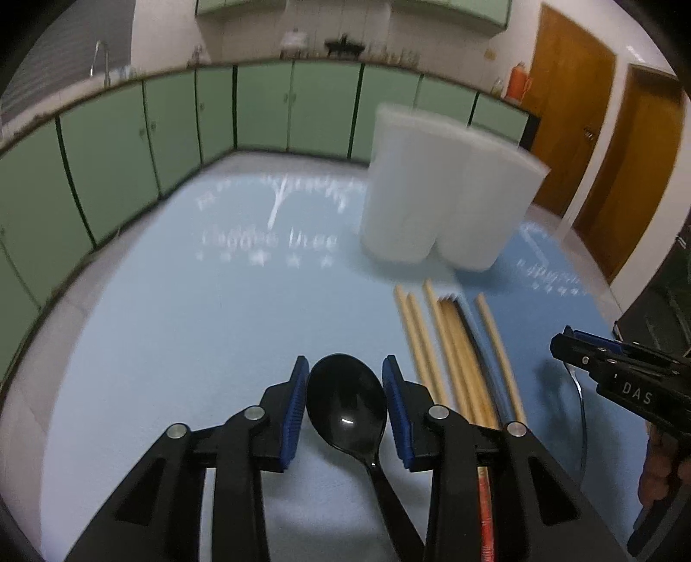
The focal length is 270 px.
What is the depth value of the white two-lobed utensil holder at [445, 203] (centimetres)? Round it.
20 cm
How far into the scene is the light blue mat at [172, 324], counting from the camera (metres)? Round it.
0.16 m
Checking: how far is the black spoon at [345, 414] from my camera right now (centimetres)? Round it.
10 cm
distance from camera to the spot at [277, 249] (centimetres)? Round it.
23 cm
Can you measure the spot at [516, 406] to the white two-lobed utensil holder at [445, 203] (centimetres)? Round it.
17 cm
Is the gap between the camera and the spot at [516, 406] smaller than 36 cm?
Yes
